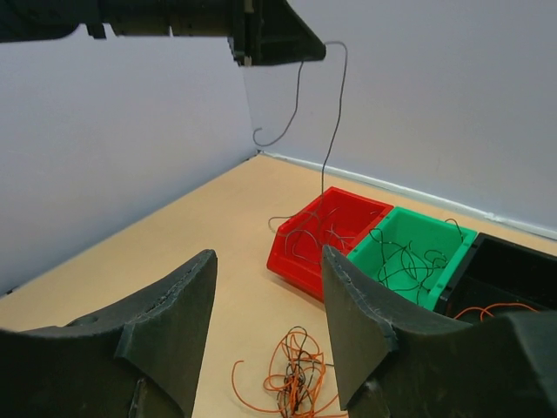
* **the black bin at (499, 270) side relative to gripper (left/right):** right
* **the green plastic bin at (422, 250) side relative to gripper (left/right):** right
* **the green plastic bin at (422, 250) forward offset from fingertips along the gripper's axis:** 20.7 centimetres
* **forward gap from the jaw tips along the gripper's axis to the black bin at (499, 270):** 14.9 centimetres
